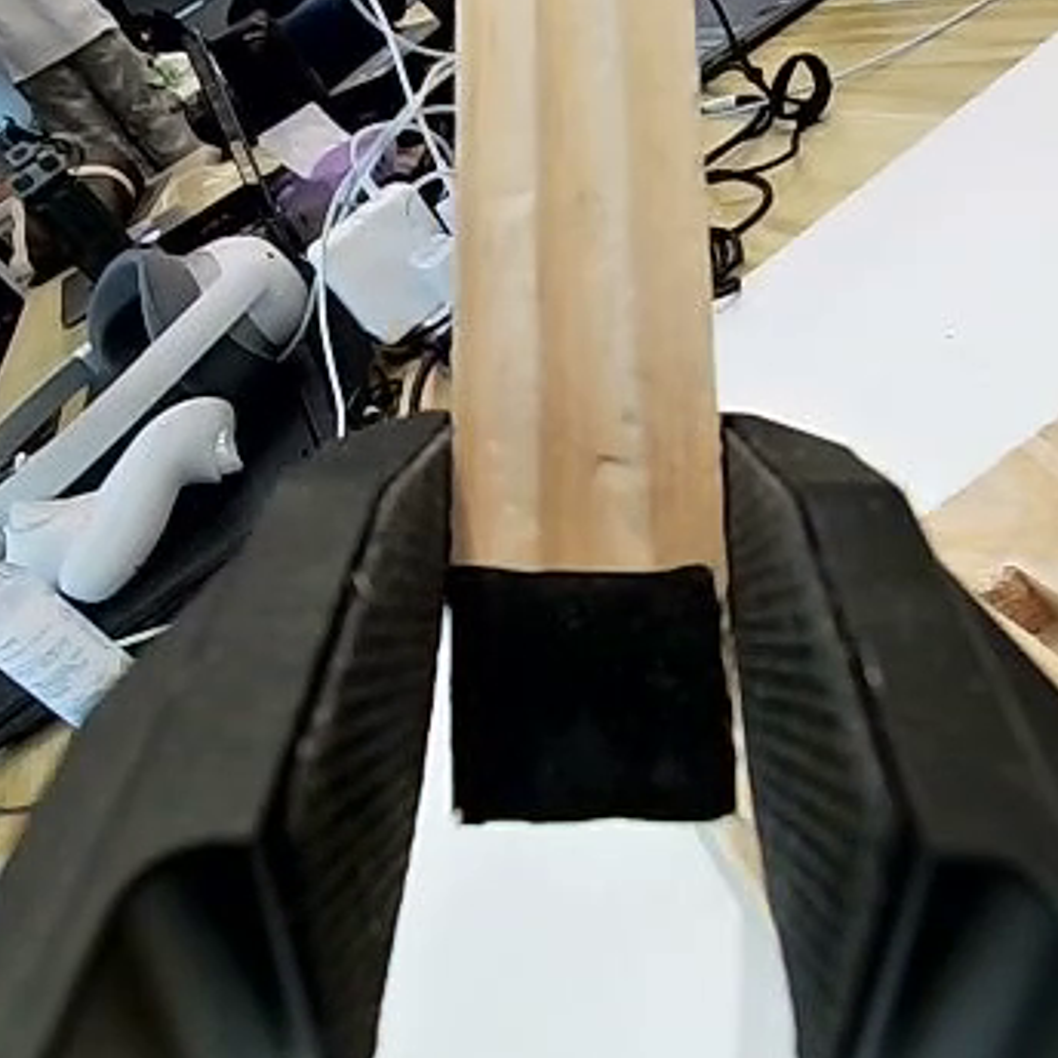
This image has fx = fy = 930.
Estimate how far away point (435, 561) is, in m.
0.088
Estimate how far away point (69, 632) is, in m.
0.425
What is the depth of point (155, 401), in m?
0.557
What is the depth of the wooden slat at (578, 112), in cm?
10.5
